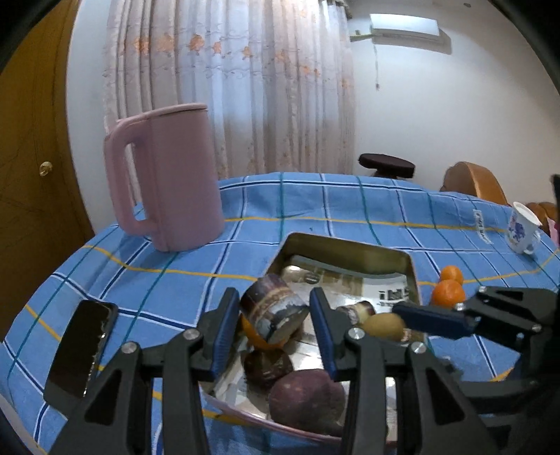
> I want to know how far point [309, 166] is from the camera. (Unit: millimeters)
1684
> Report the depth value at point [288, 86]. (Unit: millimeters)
1169
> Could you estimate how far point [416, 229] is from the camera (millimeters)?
337
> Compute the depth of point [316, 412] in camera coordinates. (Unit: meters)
0.09
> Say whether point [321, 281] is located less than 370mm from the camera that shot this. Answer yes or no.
yes
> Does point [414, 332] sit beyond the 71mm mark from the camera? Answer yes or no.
yes
